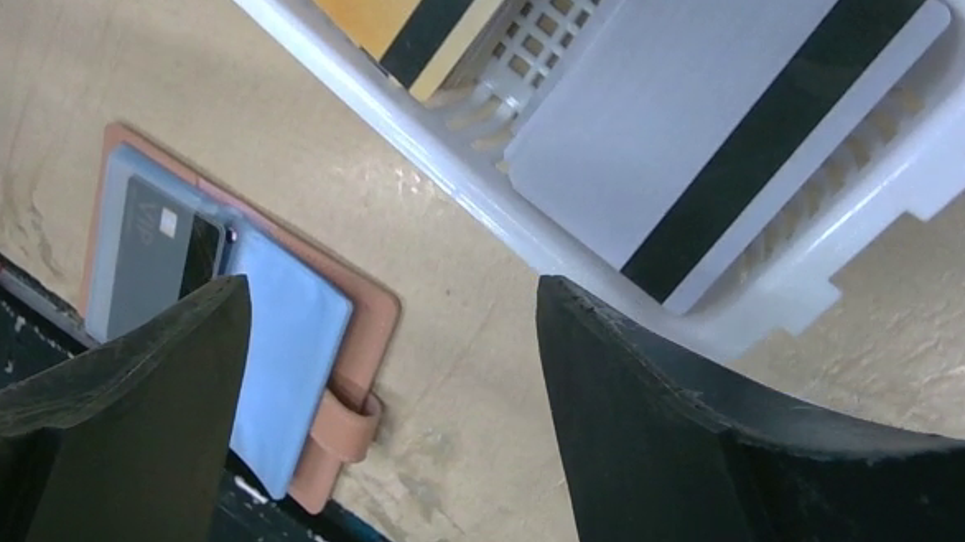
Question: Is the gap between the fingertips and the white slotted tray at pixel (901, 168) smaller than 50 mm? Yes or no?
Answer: no

